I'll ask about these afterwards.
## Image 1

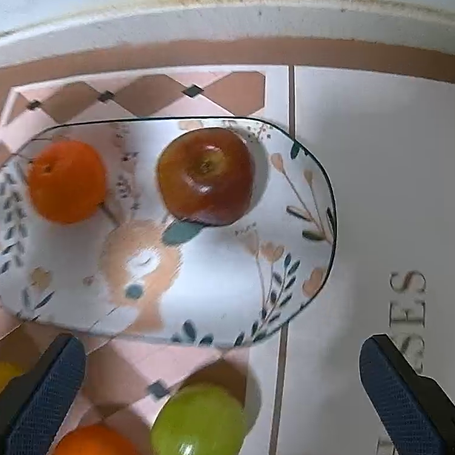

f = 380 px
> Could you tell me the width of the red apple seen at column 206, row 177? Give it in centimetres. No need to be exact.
6
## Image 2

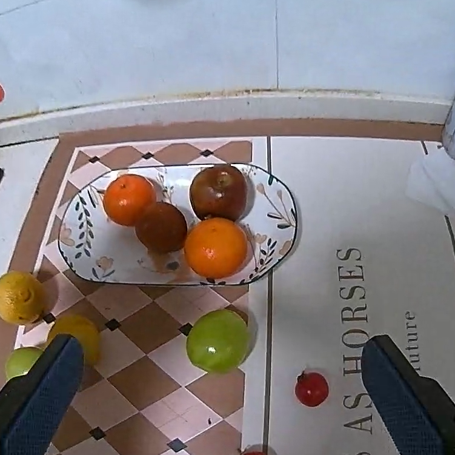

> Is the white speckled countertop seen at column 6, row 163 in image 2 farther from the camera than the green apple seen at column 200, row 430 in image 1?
yes
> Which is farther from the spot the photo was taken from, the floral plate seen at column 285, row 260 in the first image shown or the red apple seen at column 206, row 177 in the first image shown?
floral plate
